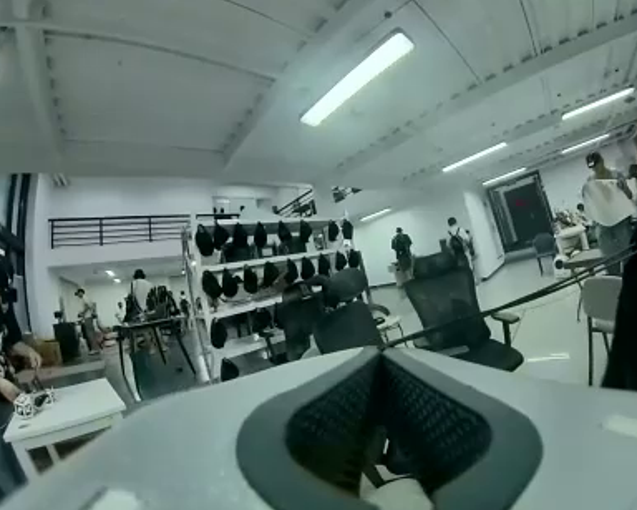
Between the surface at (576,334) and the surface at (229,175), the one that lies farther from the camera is the surface at (229,175).
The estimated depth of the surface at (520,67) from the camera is 1.67 meters.
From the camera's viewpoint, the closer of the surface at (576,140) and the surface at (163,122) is the surface at (163,122).
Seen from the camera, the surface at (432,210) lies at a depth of 4.40 meters.
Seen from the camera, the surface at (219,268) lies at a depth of 2.29 meters.
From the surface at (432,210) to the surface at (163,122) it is 4.38 meters.
